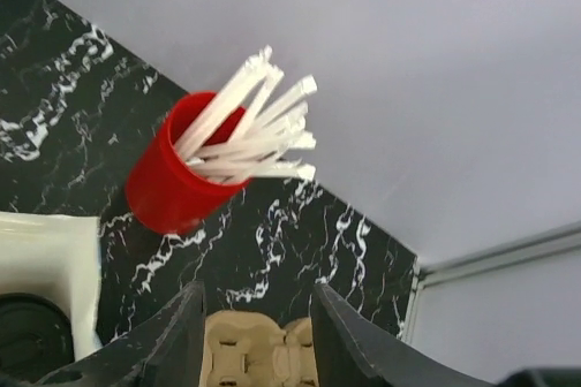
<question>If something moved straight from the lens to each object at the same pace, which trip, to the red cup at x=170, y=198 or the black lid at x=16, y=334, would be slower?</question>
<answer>the red cup</answer>
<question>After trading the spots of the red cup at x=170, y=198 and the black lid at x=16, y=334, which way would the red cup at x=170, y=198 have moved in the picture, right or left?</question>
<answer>left</answer>
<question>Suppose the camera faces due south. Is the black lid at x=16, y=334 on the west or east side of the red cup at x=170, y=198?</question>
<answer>east</answer>
